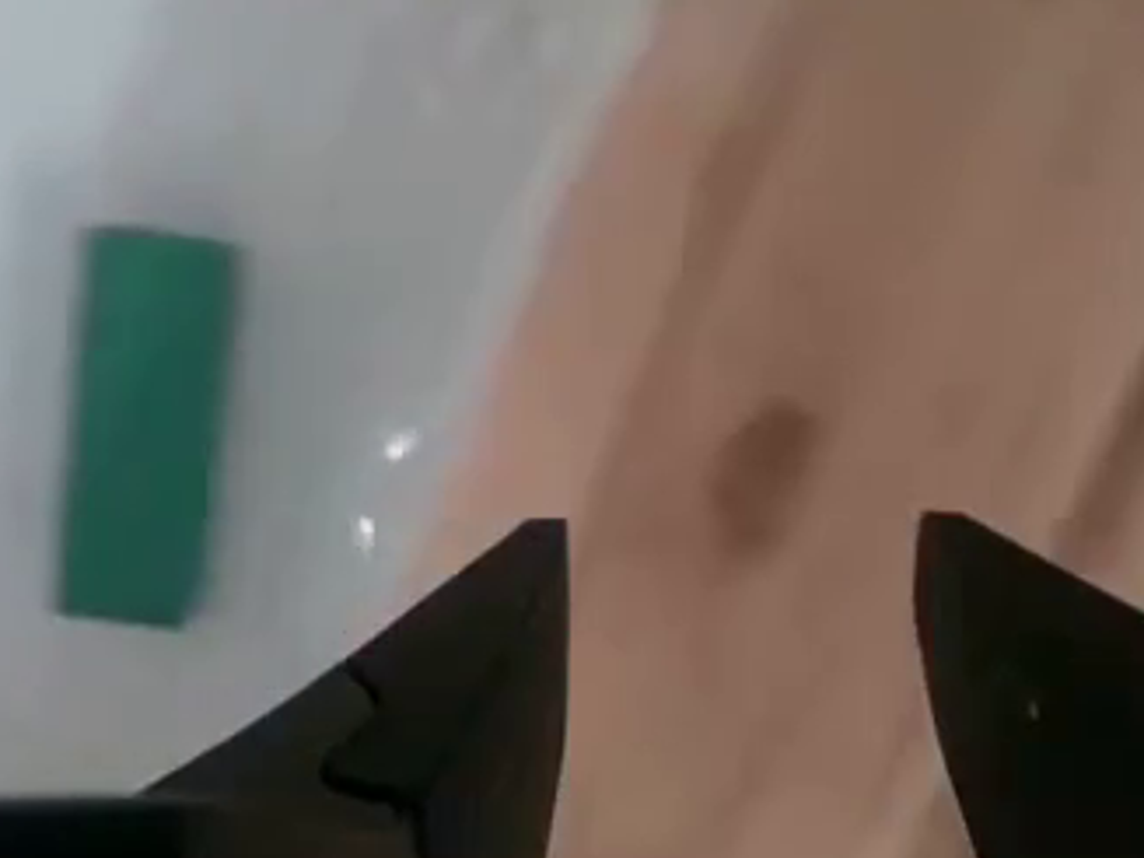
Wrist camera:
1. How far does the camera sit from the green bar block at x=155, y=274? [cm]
Approximately 21.4 cm.
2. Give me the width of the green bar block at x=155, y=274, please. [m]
roughly 0.028 m
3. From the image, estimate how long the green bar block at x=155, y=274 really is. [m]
0.077 m or so.
